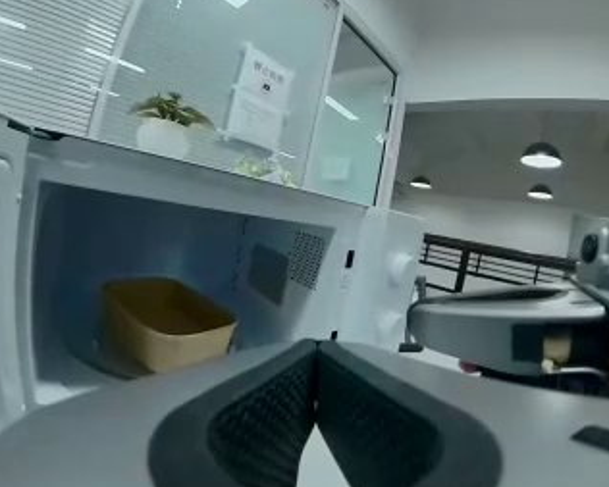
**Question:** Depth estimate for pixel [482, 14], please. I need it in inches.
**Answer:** Approximately 71.7 in.

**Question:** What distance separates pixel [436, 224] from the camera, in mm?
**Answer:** Close to 5649 mm.

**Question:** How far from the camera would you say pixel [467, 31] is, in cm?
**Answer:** Pixel [467, 31] sits about 192.6 cm away.

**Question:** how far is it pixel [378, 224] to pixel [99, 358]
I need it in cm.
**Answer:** Close to 33.4 cm.

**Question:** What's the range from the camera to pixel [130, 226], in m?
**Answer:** I'd estimate 0.404 m.

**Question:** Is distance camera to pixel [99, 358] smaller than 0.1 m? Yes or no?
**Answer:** no

